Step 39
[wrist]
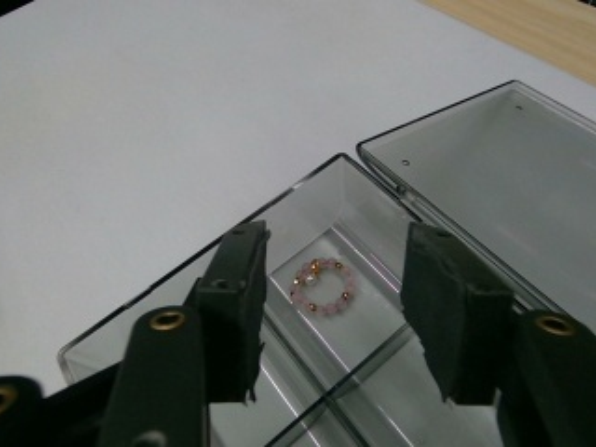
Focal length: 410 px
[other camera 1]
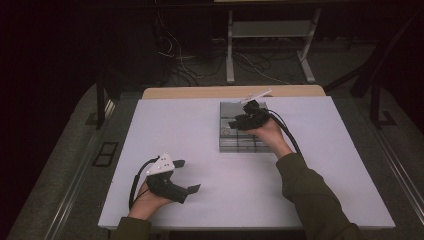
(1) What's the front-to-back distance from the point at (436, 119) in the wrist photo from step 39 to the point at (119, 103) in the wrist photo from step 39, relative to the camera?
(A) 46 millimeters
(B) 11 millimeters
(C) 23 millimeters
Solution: A
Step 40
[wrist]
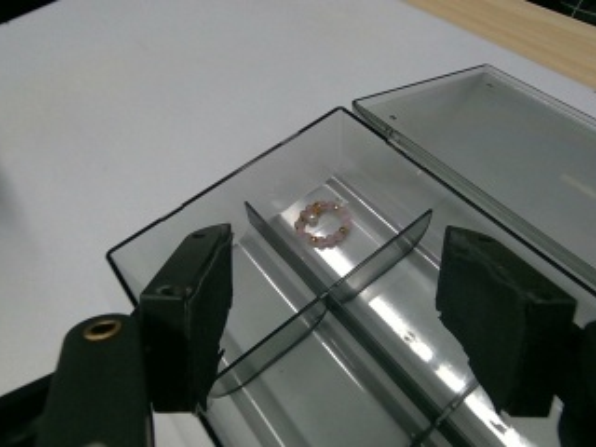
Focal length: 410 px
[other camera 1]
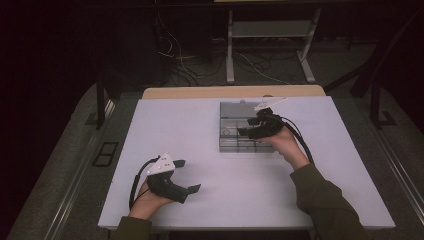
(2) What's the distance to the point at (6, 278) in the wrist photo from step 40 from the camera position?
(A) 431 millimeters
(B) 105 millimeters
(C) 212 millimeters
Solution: C
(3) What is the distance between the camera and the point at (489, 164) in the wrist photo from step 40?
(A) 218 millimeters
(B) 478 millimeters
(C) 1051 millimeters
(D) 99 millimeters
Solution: A
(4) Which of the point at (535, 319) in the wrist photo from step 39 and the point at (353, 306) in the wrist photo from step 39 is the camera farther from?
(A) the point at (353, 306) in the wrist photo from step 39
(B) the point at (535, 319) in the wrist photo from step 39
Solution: A
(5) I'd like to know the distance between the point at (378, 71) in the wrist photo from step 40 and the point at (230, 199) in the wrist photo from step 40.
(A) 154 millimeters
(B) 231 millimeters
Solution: A
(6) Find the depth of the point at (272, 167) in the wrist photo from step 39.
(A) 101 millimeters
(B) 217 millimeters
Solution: B
